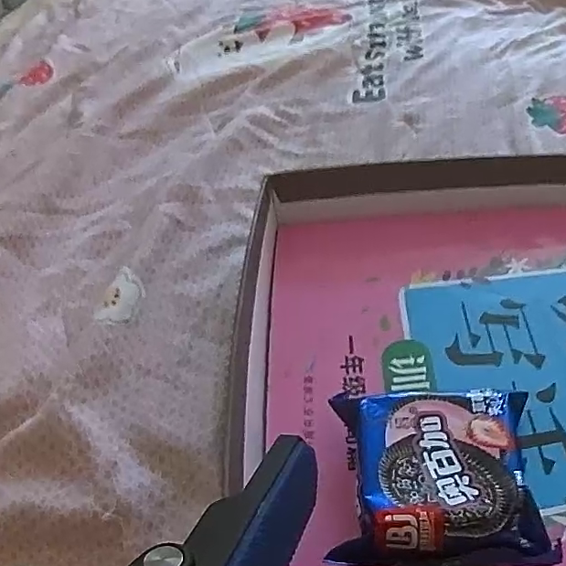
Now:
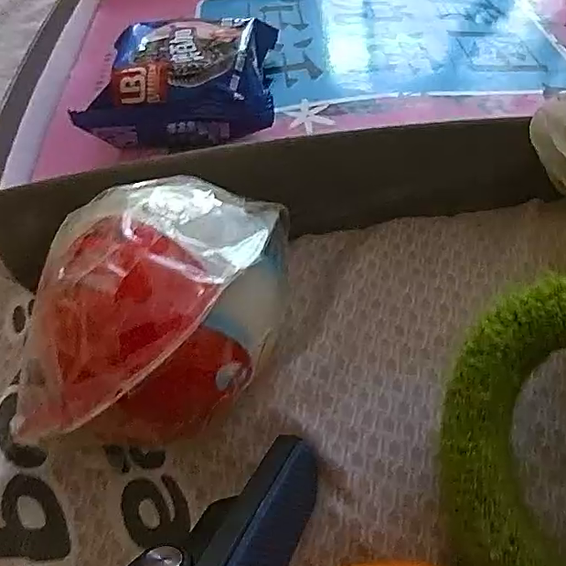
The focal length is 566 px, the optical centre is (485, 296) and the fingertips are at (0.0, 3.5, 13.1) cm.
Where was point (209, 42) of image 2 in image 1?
[472, 451]
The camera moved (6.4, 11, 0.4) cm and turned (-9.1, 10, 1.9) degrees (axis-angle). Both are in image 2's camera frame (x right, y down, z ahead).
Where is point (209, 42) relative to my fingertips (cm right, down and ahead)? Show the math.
Same point in image 1: (472, 451)
Lens distortion: too large to triangulate
Depth ≈ 16.5 cm
Right of the camera ≈ -9.5 cm
Down from the camera ≈ -8.8 cm
Offset = (right, down, depth) − fingertips = (-9.5, -8.8, 16.5) − (0.0, 3.5, 13.1) = (-9.5, -12.3, 3.4) cm
Would closing now pinch that exact spot? no
